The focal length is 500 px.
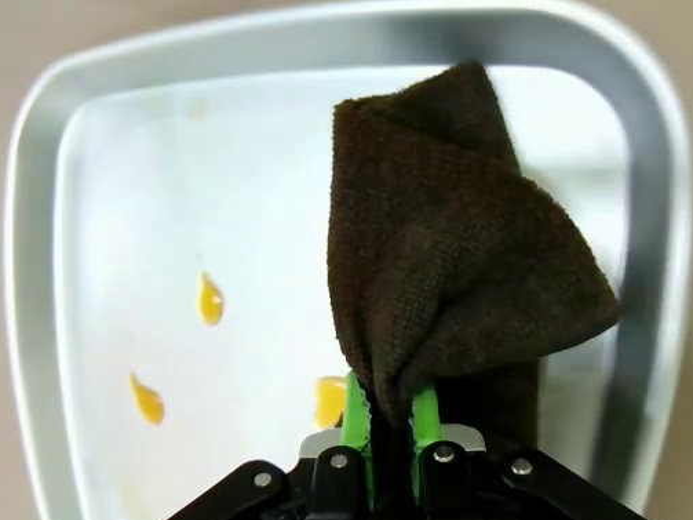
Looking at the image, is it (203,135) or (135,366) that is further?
(135,366)

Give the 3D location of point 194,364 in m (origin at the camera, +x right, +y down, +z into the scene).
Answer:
(-0.067, 0.046, 0.211)

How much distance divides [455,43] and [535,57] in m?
0.03

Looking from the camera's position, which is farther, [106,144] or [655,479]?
[106,144]

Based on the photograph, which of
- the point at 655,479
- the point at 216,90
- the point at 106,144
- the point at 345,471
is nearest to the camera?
the point at 345,471

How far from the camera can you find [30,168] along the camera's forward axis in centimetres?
22.7

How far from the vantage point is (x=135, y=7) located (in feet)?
0.70

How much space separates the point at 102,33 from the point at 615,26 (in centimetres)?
23.7

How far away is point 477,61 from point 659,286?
9.1 cm

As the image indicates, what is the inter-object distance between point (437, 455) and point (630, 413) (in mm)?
82

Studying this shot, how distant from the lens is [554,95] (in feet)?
0.48

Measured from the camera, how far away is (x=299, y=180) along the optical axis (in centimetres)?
18.5

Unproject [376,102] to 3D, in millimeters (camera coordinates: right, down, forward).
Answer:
(8, -45, 139)

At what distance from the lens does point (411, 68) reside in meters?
0.17

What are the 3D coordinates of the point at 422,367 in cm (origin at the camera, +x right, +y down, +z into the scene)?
(1.8, 2.6, 12.0)

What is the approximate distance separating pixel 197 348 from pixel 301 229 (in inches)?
2.86

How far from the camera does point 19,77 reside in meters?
0.26

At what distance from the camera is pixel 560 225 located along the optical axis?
0.12 meters

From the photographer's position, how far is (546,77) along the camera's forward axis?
148 mm

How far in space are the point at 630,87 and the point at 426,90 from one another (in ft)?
0.21

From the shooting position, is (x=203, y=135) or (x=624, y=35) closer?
(x=624, y=35)

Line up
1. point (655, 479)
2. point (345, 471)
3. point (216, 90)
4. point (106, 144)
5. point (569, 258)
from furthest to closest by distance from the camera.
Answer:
point (106, 144) → point (216, 90) → point (655, 479) → point (569, 258) → point (345, 471)

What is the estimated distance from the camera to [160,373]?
0.721ft
